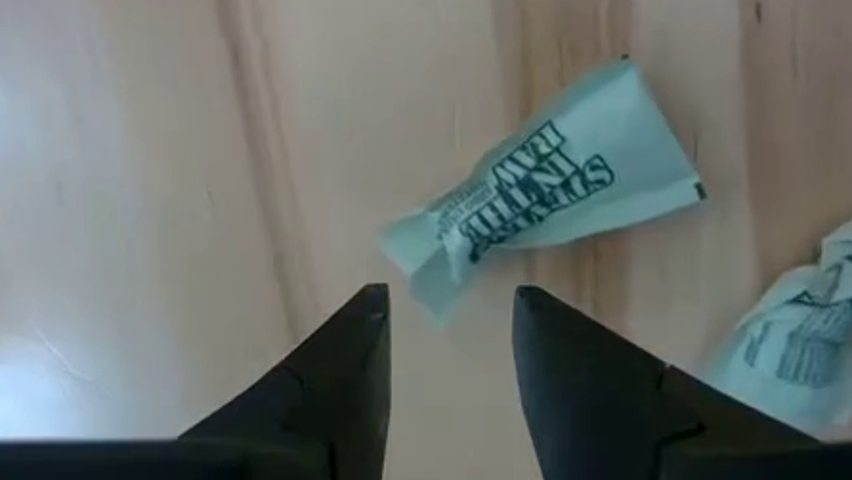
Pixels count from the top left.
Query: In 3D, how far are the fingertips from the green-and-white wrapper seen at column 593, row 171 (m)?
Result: 0.038
